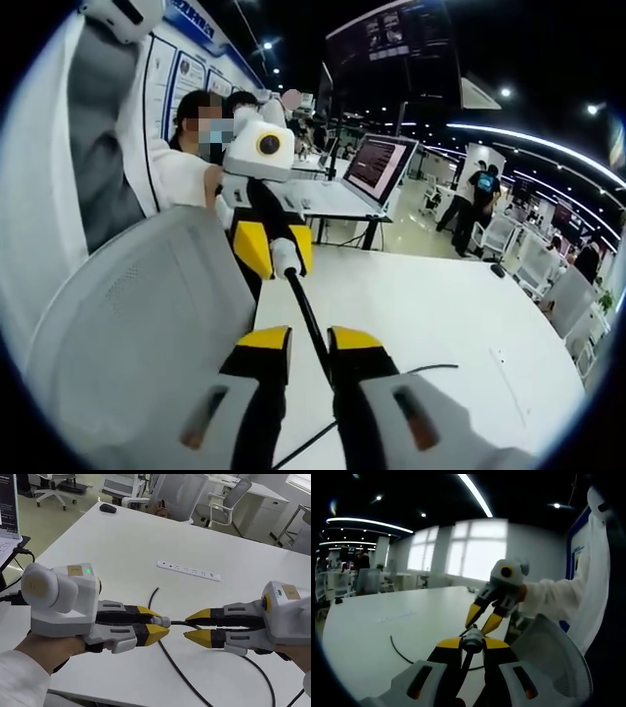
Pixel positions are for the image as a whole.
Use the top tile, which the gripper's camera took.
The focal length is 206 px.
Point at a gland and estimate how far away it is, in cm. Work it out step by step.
Location: (285, 254)
Edge pixels: (272, 259), (298, 255)
Size in pixels = √((298 − 272)² + (259 − 255)²) = 26 px
Real size ≈ 2.0 cm
Distance = focal length × real size ÷ size in pixels = 206 × 2.0 ÷ 26 = 15.8 cm
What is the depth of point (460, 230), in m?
2.774
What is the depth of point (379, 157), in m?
0.654
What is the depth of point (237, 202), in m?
0.178
